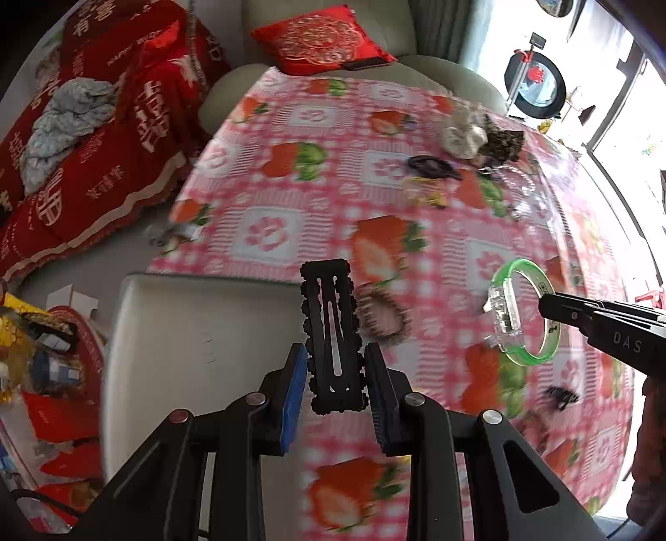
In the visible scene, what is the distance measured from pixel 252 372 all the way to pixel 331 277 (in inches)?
4.95

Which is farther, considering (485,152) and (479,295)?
(485,152)

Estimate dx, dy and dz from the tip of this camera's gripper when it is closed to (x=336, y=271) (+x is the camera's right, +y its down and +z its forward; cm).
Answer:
(0.1, -4.2, 0.9)

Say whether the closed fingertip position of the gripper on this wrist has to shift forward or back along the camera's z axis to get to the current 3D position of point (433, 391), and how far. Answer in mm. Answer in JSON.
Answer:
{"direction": "forward", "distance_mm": 74}

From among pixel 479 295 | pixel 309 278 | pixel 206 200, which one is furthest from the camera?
pixel 206 200

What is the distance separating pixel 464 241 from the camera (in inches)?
10.35

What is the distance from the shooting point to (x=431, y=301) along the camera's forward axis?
23.7cm

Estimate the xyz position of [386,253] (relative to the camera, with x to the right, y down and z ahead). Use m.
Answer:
(0.051, -0.032, 0.256)

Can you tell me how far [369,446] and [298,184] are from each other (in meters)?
0.29

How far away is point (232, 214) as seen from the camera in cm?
27.8

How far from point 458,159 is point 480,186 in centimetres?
5.7

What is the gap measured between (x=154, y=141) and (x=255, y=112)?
0.57 metres

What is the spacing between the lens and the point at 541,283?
0.16 m

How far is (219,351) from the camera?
212mm

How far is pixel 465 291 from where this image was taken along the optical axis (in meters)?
0.24

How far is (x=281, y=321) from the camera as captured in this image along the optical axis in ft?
0.73

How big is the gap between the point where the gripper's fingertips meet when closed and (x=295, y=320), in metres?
0.10

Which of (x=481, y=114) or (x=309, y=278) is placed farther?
(x=481, y=114)

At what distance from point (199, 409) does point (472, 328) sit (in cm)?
27.1

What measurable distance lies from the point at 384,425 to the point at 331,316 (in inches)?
2.84

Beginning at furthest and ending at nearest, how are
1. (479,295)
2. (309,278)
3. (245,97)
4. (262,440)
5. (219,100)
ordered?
(219,100)
(245,97)
(479,295)
(309,278)
(262,440)

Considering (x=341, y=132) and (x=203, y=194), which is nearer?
(x=203, y=194)

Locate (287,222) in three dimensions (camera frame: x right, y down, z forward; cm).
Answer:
(-5.2, -6.7, 27.1)

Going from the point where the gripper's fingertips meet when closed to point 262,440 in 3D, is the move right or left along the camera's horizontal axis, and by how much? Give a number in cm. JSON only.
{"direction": "left", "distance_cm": 2.1}

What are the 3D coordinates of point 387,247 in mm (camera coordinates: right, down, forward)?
(53, -38, 258)

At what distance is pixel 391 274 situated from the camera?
247 mm

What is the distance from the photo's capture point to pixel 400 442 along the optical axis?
6.2cm
